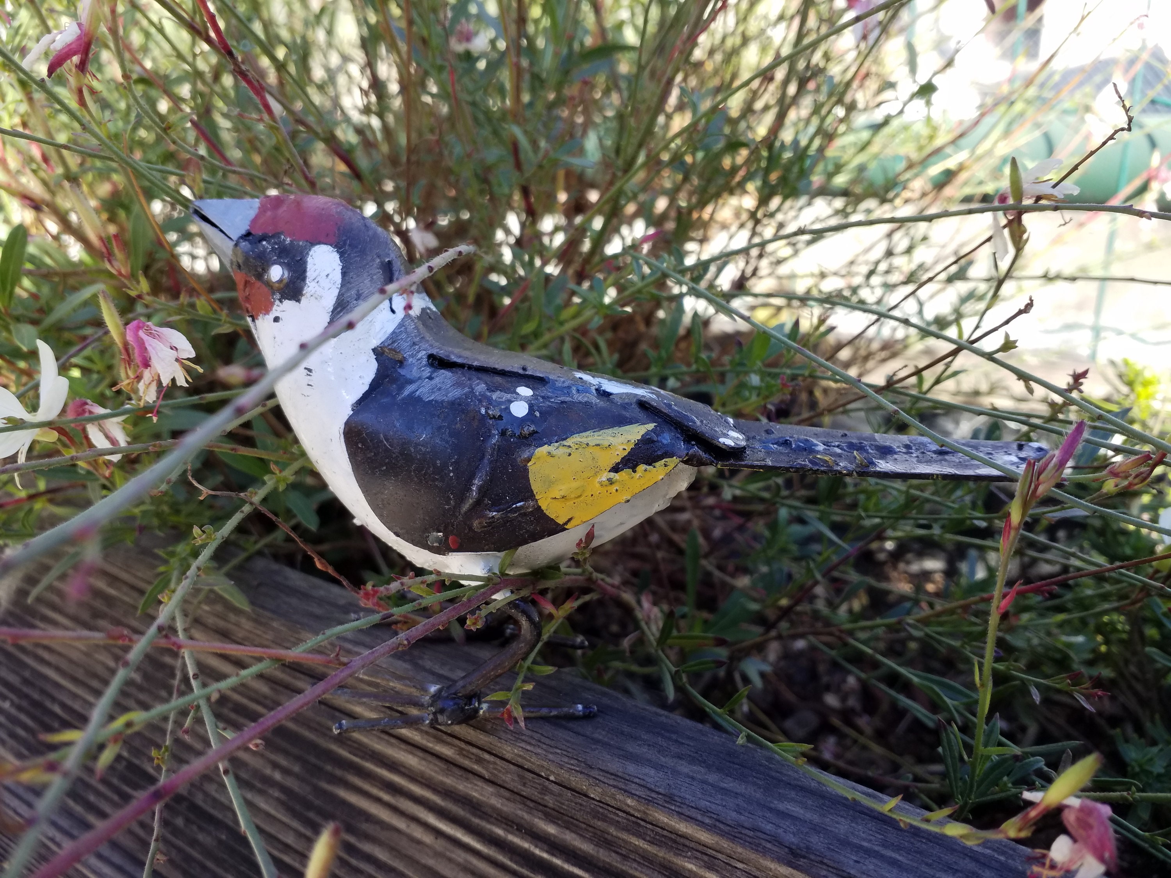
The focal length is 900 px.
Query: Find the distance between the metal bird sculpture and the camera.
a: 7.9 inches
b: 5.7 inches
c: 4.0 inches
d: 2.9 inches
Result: a
